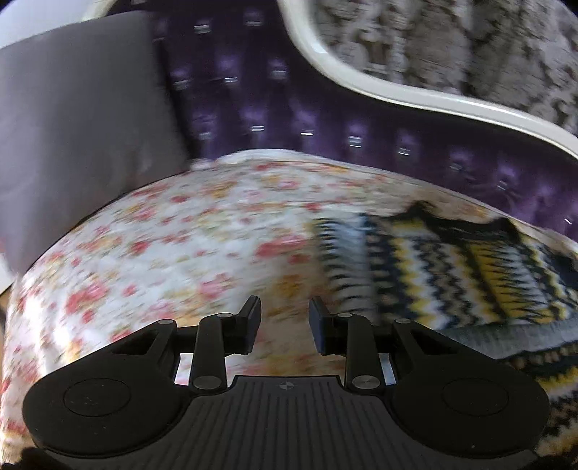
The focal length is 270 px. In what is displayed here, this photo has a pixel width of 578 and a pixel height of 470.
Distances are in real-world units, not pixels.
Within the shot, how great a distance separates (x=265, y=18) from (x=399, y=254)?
47.7 cm

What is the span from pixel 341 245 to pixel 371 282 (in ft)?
0.17

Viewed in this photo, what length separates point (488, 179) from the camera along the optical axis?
35.6cm

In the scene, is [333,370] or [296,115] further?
[296,115]

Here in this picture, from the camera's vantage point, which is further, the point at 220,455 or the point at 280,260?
the point at 280,260

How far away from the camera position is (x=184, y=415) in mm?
49

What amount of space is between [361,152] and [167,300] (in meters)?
0.40

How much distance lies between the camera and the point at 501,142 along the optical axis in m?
0.32

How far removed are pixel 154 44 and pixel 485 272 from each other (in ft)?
1.96

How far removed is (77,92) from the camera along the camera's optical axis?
241 mm

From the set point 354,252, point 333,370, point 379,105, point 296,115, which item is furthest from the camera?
point 296,115

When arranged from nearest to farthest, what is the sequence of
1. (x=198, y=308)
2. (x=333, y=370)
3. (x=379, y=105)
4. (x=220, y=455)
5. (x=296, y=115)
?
1. (x=220, y=455)
2. (x=333, y=370)
3. (x=198, y=308)
4. (x=379, y=105)
5. (x=296, y=115)

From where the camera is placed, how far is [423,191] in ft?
1.26

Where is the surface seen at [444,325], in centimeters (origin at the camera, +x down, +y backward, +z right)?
(6.6, -18.2, 12.7)

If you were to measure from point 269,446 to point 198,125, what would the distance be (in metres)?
0.55

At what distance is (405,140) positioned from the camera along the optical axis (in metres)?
0.41

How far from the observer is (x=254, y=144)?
50.2cm

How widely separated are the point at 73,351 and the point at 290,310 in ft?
0.68

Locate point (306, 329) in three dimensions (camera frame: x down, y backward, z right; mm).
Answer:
(69, -205, 16)

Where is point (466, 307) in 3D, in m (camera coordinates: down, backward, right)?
(0.058, -0.196, 0.161)

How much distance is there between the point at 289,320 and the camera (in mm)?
212

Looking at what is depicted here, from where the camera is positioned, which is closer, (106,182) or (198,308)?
(198,308)

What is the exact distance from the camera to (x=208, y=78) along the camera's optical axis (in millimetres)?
436
